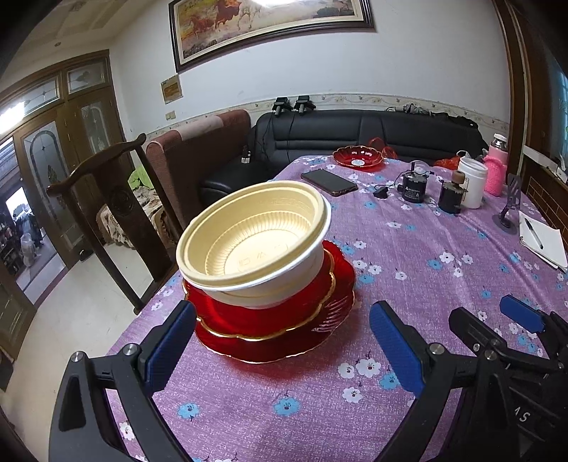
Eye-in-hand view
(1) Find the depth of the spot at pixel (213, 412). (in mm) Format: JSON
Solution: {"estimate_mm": 157}
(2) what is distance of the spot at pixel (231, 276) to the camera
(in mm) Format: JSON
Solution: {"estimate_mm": 141}
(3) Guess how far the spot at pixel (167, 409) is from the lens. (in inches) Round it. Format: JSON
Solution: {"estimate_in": 6}
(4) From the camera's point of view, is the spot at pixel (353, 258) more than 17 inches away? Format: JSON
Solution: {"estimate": false}
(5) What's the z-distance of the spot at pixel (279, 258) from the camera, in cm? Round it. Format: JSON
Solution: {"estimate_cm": 14}
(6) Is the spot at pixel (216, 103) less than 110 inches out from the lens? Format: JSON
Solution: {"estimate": true}
